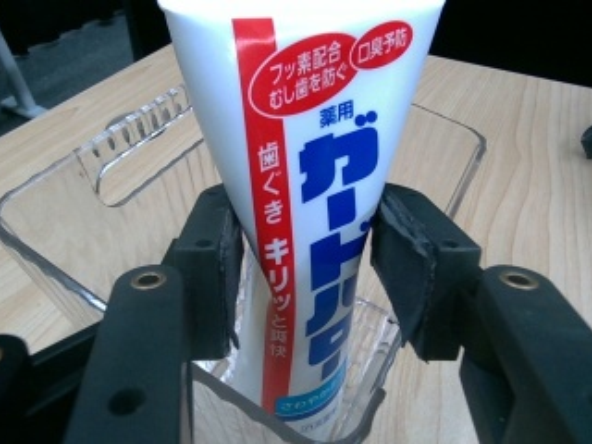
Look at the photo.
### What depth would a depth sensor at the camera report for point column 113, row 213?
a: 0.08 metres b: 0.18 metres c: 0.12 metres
c

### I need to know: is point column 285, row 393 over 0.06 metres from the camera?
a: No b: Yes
b

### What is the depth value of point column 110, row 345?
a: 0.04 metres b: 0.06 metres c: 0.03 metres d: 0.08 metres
b

